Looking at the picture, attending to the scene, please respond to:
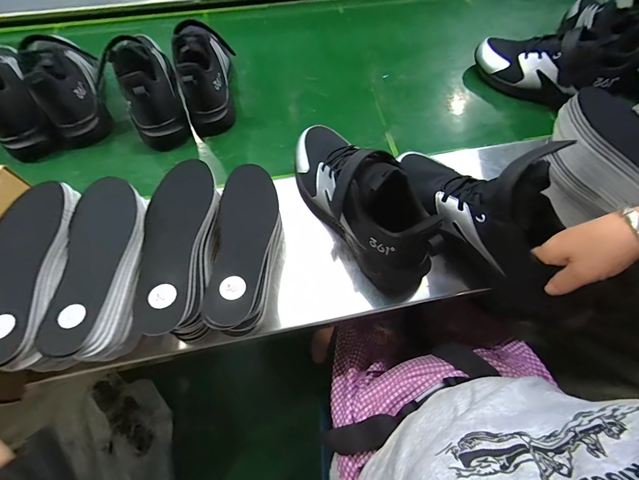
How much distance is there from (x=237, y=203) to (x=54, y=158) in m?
0.410

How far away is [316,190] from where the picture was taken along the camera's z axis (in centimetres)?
42.0

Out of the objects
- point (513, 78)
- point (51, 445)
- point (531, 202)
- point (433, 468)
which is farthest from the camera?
point (513, 78)

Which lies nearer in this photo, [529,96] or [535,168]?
[535,168]

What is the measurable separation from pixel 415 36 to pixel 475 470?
76.2 cm

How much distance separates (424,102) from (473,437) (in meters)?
0.558

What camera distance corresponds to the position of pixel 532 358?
466 millimetres

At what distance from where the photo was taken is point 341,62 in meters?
0.636

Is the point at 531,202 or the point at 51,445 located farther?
the point at 531,202

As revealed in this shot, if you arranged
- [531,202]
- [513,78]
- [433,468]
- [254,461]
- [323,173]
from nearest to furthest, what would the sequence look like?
[433,468] → [531,202] → [323,173] → [513,78] → [254,461]

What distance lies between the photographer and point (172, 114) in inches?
20.26

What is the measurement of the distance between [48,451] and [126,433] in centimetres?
69.5

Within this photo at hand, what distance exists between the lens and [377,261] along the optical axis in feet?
1.224

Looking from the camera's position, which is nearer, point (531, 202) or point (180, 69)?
point (531, 202)

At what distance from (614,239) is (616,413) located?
141 millimetres

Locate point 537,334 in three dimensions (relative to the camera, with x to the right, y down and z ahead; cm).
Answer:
(55.9, 24.2, 75.7)

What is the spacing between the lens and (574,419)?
221 millimetres

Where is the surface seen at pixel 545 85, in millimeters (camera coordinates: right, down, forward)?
(425, -290, 556)

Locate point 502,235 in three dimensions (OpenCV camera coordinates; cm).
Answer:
(20.2, -0.5, 32.7)

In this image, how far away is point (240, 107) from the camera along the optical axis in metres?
0.579

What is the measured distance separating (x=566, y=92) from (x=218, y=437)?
1245mm

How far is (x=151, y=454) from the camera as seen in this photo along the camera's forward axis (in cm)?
79.8

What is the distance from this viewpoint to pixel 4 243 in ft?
1.076
